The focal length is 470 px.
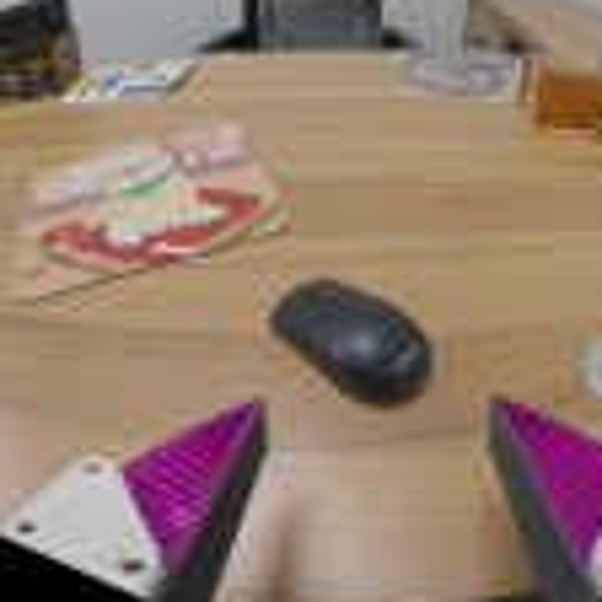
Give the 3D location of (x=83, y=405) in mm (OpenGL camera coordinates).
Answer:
(-148, -74, -287)

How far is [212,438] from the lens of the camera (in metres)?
0.144

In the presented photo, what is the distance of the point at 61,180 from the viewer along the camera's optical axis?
0.465 metres

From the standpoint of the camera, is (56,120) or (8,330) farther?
(56,120)

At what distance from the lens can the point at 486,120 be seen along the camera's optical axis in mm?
509

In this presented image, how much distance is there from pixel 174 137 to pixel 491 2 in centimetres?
100.8

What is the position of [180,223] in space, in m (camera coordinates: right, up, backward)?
(-0.108, 0.065, -0.404)

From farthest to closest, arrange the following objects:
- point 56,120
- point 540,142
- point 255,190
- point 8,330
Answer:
point 56,120 > point 540,142 > point 255,190 > point 8,330

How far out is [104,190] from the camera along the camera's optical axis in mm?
444

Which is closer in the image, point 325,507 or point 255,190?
point 325,507

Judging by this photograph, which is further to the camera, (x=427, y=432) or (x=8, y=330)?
(x=8, y=330)

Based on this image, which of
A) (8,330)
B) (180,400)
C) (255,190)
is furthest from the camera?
(255,190)

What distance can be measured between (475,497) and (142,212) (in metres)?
0.358

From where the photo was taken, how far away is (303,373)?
30.0 centimetres

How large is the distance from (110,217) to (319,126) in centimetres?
25.6

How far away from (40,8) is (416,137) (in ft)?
1.992

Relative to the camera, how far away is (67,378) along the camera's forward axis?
0.300 meters

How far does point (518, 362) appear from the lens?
290 millimetres

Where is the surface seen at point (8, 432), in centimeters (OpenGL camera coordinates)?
(-20.8, -9.9, -26.8)

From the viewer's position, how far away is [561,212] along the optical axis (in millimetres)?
389

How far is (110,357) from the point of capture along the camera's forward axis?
313 millimetres

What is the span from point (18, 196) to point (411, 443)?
0.471m

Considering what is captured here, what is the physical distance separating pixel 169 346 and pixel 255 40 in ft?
4.092
